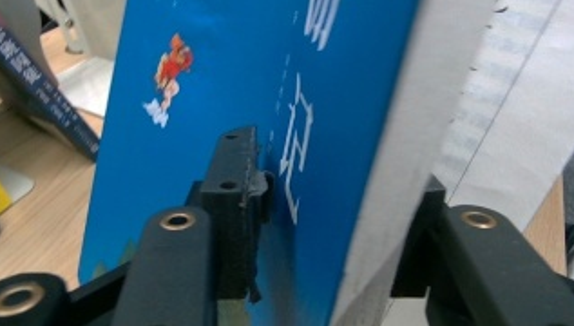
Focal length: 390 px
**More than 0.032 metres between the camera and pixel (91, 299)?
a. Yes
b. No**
a.

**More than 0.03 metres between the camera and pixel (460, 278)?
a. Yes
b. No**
a.

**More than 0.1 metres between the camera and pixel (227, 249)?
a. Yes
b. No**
b.

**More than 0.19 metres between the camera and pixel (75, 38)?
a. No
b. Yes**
b.

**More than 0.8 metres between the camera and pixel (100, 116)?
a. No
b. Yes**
a.

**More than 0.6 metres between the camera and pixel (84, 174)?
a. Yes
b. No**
b.

